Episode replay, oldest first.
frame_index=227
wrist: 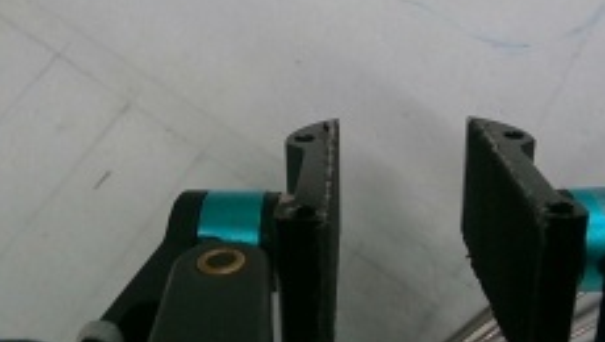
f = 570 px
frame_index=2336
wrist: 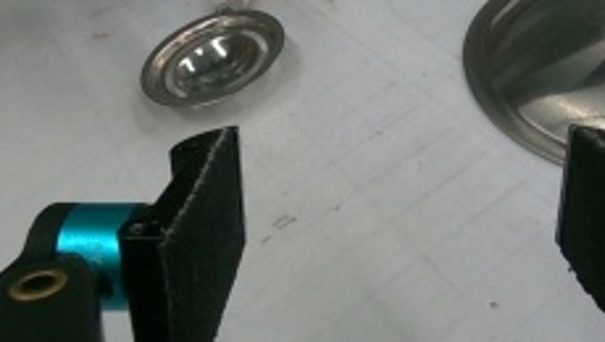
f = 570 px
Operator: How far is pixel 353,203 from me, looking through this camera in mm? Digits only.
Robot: 221
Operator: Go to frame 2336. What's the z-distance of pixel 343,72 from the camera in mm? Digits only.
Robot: 272
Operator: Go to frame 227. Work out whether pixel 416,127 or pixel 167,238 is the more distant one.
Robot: pixel 416,127
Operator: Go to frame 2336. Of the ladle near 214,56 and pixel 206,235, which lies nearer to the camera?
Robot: pixel 206,235
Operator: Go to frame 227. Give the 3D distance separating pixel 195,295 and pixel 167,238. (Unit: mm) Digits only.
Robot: 18
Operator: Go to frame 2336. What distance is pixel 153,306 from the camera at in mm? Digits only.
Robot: 71
